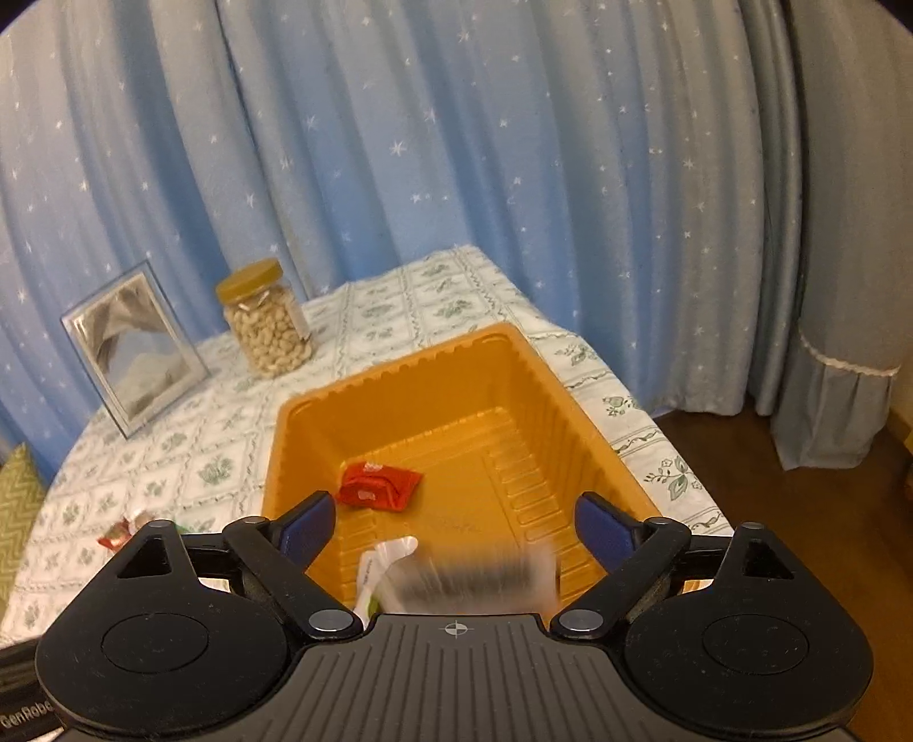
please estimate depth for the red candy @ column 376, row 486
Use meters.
The red candy @ column 376, row 486 appears at a camera distance of 0.304 meters.
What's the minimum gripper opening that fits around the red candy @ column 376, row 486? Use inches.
The red candy @ column 376, row 486 is approximately 1.4 inches in width.
